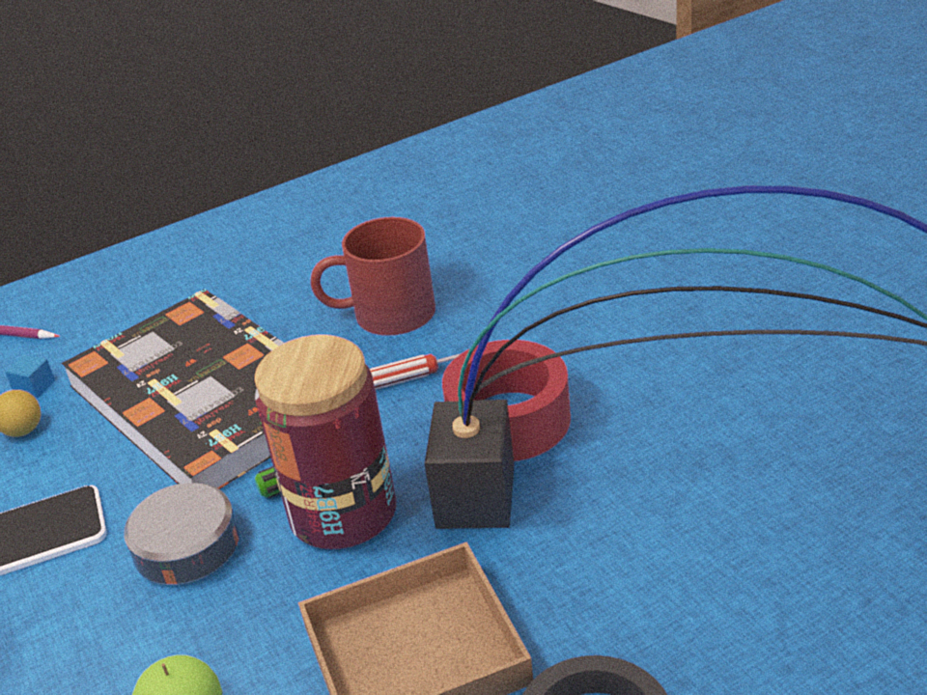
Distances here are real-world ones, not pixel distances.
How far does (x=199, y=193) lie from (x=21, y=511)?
2.027 m

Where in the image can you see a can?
(182,533)

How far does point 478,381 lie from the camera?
0.882 metres

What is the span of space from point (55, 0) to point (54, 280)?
10.638ft

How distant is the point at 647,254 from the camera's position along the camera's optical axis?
2.685 feet

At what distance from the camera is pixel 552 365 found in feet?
3.380

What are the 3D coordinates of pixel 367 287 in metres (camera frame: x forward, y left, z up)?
(1.144, 0.091, 0.057)

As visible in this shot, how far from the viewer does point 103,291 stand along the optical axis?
1293 millimetres

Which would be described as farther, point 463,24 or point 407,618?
point 463,24

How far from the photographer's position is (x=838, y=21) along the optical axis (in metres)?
1.647

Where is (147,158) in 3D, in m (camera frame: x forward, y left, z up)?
(3.138, 0.820, 0.489)

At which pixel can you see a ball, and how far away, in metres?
(18, 413), 1.082 metres

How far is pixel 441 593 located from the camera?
89.9 centimetres

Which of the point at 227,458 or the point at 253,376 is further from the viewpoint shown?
the point at 253,376

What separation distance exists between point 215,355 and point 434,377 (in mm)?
205

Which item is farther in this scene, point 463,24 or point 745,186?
point 463,24

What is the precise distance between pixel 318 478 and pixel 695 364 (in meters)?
0.378

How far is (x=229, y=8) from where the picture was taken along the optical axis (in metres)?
3.959

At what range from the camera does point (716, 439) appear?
100.5 centimetres
